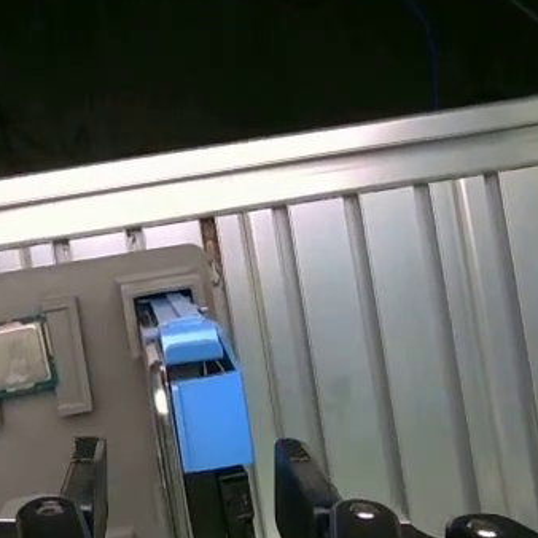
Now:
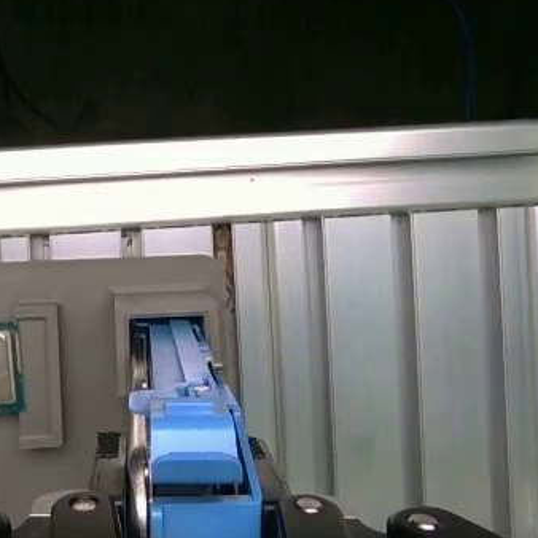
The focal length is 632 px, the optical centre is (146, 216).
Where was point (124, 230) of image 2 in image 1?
[128, 230]
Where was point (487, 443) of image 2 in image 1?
[444, 377]
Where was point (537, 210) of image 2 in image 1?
[461, 182]
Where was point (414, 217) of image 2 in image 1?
[362, 197]
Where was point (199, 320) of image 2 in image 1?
[188, 292]
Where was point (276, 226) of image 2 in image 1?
[250, 216]
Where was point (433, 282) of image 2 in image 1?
[384, 249]
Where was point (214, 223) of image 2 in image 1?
[200, 218]
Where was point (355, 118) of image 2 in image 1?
[333, 120]
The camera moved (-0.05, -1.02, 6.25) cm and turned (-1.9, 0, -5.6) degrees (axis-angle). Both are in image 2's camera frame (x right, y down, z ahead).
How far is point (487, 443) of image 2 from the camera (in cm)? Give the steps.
In image 1: (444, 377)
Lens distortion: small
With the camera's turn undone = (444, 377) rotated by (1.9, 0, 5.6) degrees = (425, 383)
Disparity in x = 425 - 487 = -62 px
Pixels from centre = 425 - 146 = 279 px
Depth = (focal length * move right - pixels from centre * move ahead) / disparity = (632 * (-0.05) - 279 * 6.25) / (-62) = (-31.6 - 1743.75) / (-62) = -1775.35 / (-62) = 28.6 cm
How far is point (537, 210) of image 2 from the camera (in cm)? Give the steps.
In image 1: (461, 182)
Lens distortion: small
With the camera's turn undone = (461, 182) rotated by (1.9, 0, 5.6) degrees = (464, 192)
Disparity in x = 464 - 537 = -73 px
Pixels from centre = 464 - 146 = 318 px
Depth = (focal length * move right - pixels from centre * move ahead) / disparity = (632 * (-0.05) - 318 * 6.25) / (-73) = (-31.6 - 1987.5) / (-73) = -2019.1 / (-73) = 27.7 cm
